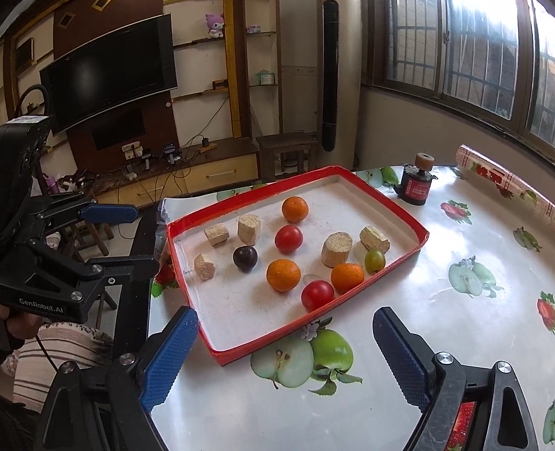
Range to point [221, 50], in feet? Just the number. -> 5.1
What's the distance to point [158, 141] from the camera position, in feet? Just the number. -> 6.0
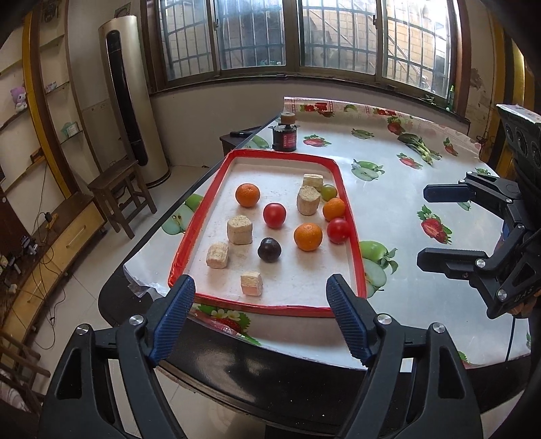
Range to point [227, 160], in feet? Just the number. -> 1.2
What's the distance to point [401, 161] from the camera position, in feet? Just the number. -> 1.4
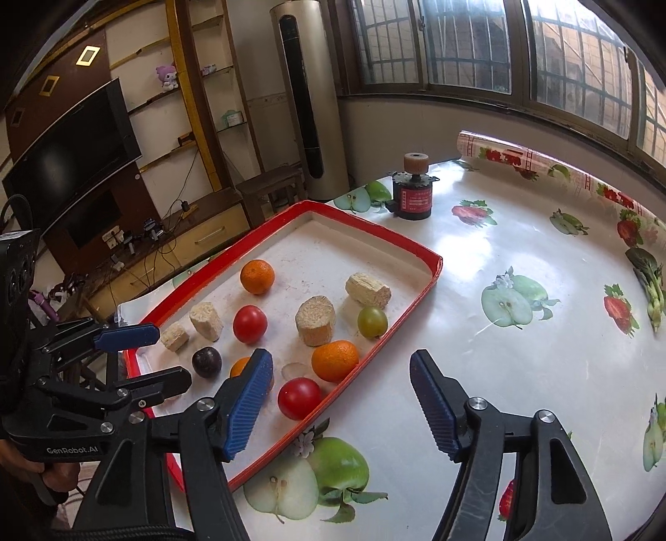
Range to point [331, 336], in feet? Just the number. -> 0.7
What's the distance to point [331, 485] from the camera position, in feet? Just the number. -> 0.4
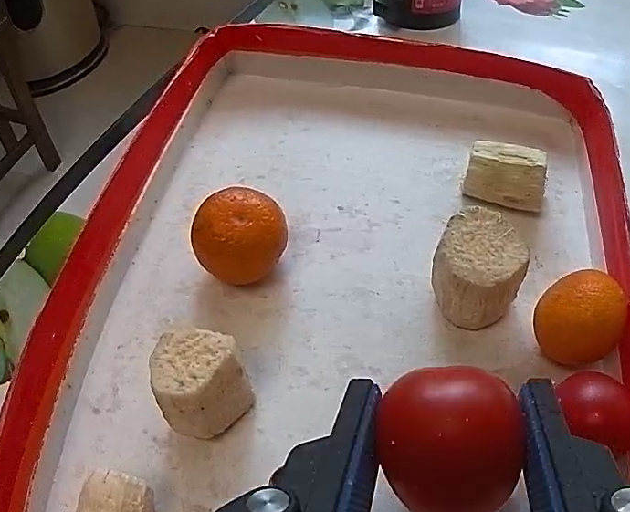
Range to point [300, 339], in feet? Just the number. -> 0.7
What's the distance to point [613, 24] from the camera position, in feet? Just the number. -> 1.1
